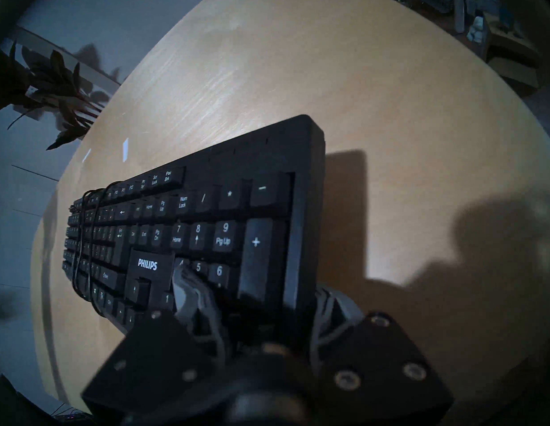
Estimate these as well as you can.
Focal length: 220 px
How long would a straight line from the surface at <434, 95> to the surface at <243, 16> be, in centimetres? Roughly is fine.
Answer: 26 centimetres
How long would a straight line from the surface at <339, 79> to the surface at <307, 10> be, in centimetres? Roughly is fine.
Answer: 12 centimetres
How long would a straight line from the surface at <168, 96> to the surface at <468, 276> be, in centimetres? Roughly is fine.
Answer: 37 centimetres
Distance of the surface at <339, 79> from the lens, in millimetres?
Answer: 159 millimetres
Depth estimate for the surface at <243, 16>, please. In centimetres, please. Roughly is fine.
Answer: 24 centimetres
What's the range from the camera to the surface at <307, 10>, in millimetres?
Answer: 195 millimetres
